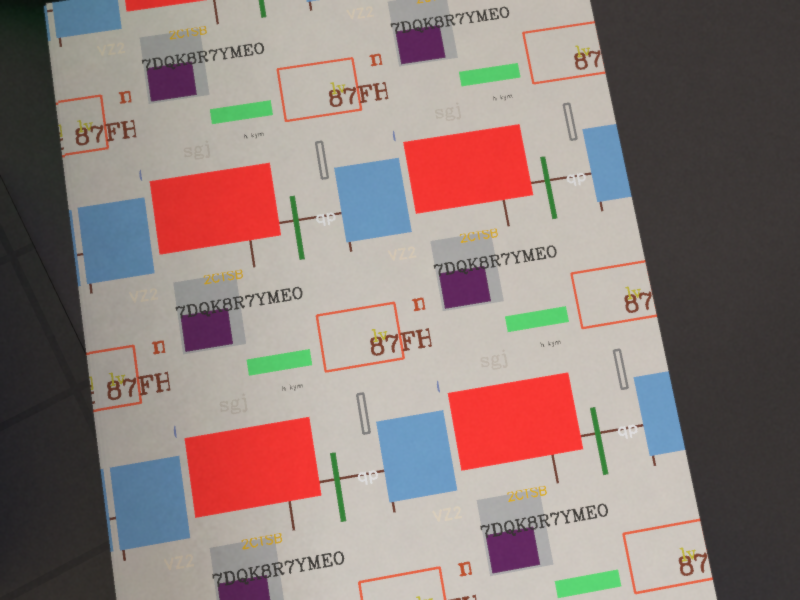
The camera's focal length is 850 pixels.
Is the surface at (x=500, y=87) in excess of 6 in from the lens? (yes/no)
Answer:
Yes
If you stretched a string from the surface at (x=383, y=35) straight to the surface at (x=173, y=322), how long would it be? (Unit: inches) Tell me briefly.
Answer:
Around 3.8 in.
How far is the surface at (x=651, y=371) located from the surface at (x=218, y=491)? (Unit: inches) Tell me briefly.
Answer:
Somewhere around 4.5 in.
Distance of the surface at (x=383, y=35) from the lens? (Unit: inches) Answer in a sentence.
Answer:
I'd estimate 9.1 in.
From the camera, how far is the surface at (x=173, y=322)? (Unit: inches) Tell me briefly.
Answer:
Close to 8.6 in.
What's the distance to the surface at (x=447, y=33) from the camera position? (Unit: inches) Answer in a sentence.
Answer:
It's roughly 9.1 in from the lens.
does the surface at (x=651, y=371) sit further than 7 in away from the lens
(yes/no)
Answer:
Yes
